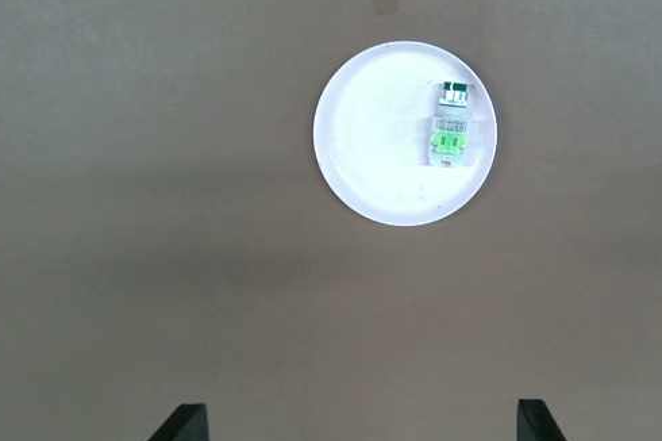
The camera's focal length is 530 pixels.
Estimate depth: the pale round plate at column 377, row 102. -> About 53.4cm
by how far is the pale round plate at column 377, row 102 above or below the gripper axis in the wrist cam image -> Up: 14.5cm
